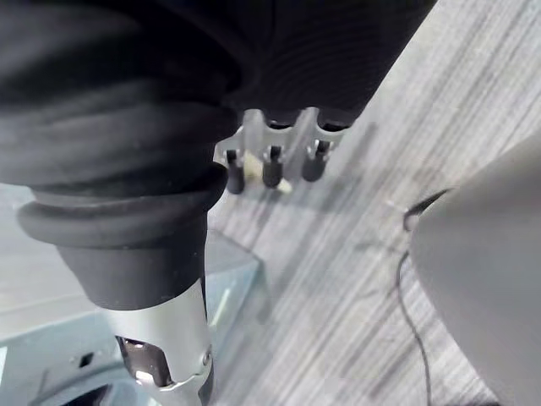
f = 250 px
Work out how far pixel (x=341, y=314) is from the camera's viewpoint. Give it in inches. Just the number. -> 24.0
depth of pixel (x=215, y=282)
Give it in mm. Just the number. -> 488
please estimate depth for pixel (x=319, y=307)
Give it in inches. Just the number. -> 24.8
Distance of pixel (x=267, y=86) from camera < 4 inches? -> yes
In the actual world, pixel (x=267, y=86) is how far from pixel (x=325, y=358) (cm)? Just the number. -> 70.4
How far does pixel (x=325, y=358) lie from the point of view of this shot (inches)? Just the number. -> 24.8
